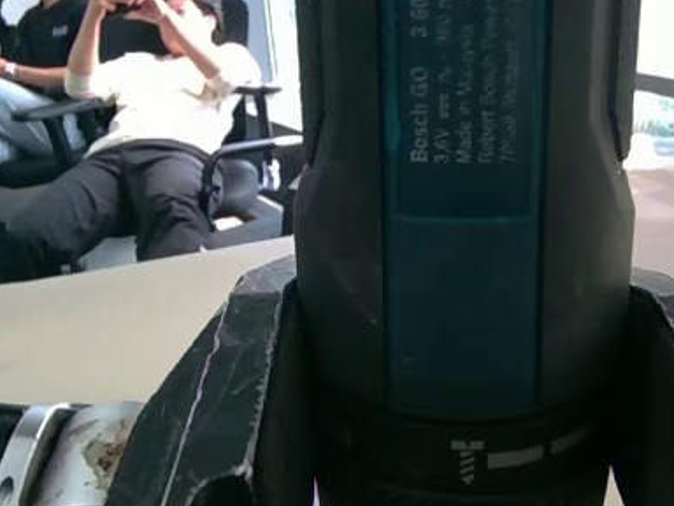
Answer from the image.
[INFO] the spot at 325,174-to-spot at 48,461 depth gap: 185mm.
[INFO] distance camera to the spot at 32,469: 244mm.
[INFO] measured depth of the spot at 599,169: 63mm.
[INFO] depth of the spot at 552,88: 59mm.
[INFO] depth of the spot at 381,457: 75mm.
